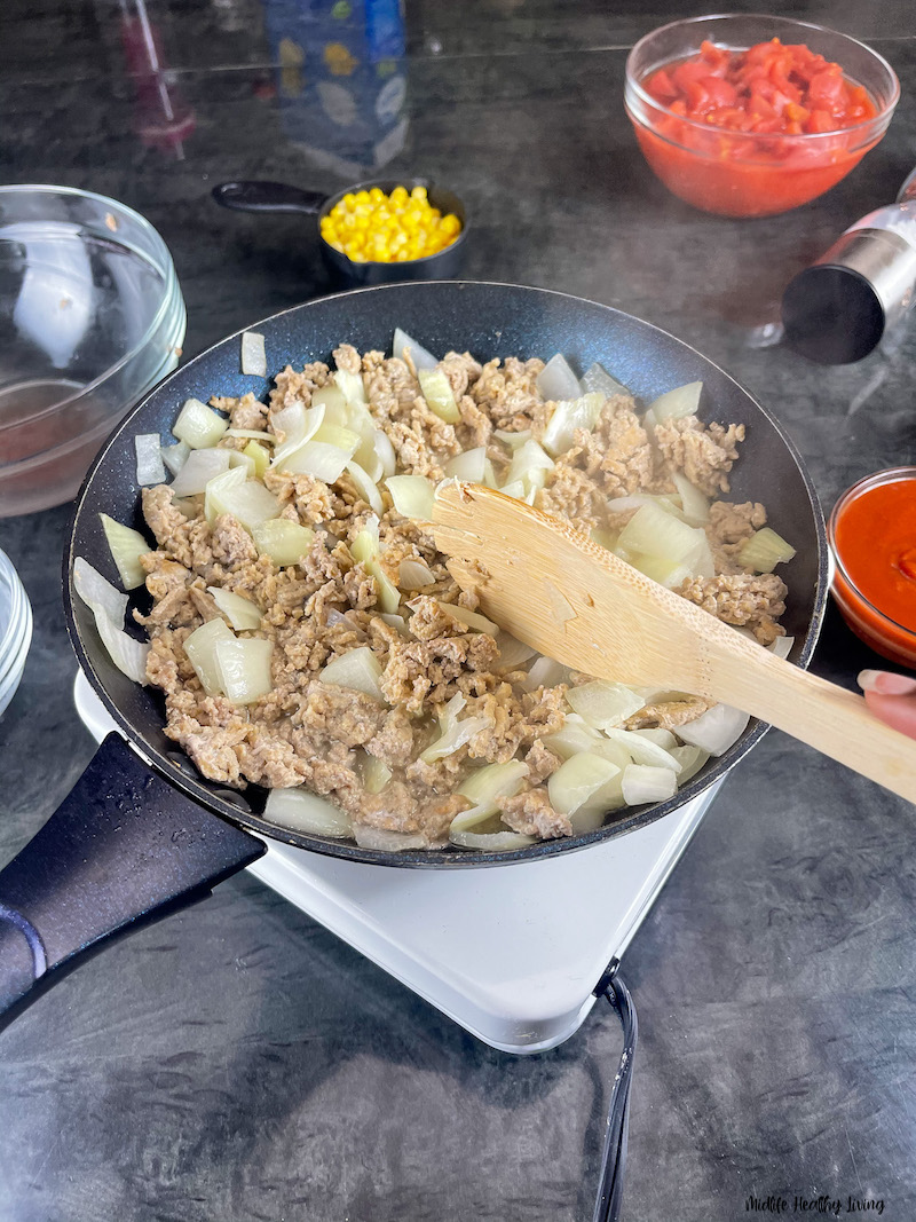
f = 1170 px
<question>Which one is more distant from the lens: the black measuring cup near (328, 203) or the chopped onion piece near (662, 536)? Use a full sentence.</question>
<answer>For the black measuring cup near (328, 203) versus the chopped onion piece near (662, 536), the deeper object is the black measuring cup.</answer>
<question>Please identify which of the glass bowl of diced tomato near (756, 109) and point (80, 52) is nearest the camera. Use a full sentence.</question>
<answer>Of the glass bowl of diced tomato near (756, 109) and point (80, 52), nearest the camera position is the glass bowl of diced tomato near (756, 109).</answer>
<question>Find the distance between point (576, 968) and the camera. Use a full sentence.</question>
<answer>Seen from the camera, point (576, 968) lies at a depth of 41.5 cm.</answer>
